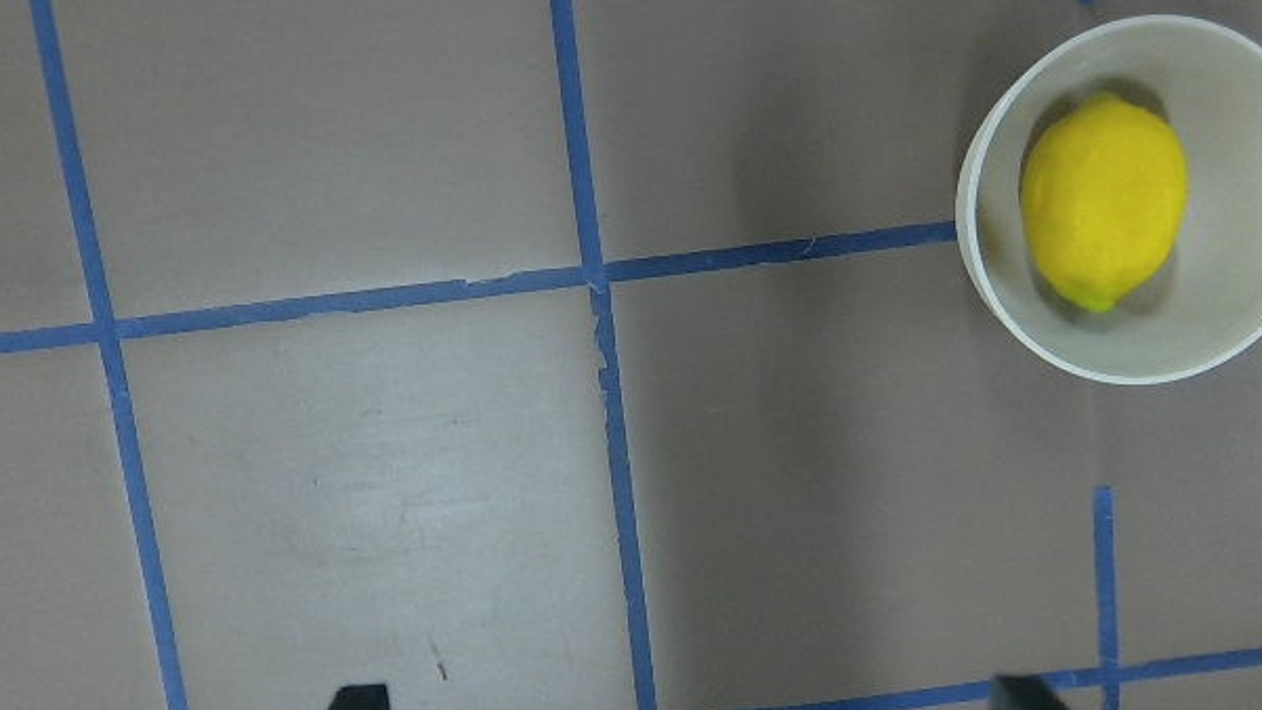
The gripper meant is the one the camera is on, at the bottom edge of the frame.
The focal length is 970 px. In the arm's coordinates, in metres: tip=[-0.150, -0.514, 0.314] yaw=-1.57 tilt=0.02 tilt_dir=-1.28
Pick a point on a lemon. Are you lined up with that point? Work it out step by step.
Lemon: at (1103, 177)
Going straight down, the gripper lands at: (628, 396)
Gap right in the image ≈ 0.199 m
Gap up in the image ≈ 0.099 m
Image right, in the arm's axes = (cos(yaw), sin(yaw)) = (cos(-1.57), sin(-1.57)) = (0.001, -1.000)
Image up, in the arm's axes = (-sin(yaw), cos(yaw)) = (1.000, 0.001)
Move = gap right × image right + gap up × image up = 0.199 × (0.001, -1.000) + 0.099 × (1.000, 0.001) = (0.099, -0.199) m
New position = tip + move = (-0.150, -0.514) + (0.099, -0.199) = (-0.051, -0.713) m
Distance to move = √(0.099² + (-0.199)²) = 0.222 m
Lined up (within 0.02 m)? 0.222 ≥ 0.02, so no
